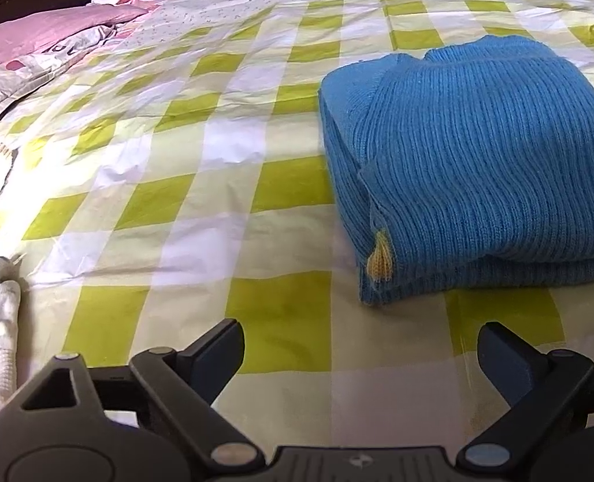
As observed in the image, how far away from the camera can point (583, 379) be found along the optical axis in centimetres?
7.2

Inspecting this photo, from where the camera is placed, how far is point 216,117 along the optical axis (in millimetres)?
366

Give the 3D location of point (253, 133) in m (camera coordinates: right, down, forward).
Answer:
(-0.036, -0.087, 0.342)

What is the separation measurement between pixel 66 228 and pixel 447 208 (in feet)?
0.956

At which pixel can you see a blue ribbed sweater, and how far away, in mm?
(483, 167), 187 mm

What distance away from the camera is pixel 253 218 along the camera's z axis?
0.272 meters

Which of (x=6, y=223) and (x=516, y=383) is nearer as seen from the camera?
(x=516, y=383)

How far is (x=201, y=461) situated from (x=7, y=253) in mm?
353

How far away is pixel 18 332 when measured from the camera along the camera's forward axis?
248 millimetres

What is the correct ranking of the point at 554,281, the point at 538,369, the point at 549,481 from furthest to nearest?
the point at 554,281 → the point at 538,369 → the point at 549,481

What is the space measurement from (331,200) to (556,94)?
154mm

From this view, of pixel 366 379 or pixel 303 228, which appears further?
pixel 303 228

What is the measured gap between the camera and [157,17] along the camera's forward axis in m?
0.875

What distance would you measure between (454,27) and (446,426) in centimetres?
43.3

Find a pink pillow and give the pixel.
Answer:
(4, 48)

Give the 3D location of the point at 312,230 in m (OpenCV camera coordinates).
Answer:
(0.009, -0.006, 0.254)

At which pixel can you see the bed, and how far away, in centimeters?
(264, 69), 42.4 centimeters

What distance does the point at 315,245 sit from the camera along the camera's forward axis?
0.245 m

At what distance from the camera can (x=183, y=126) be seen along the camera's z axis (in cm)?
37.0

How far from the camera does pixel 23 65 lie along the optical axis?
65.6 cm
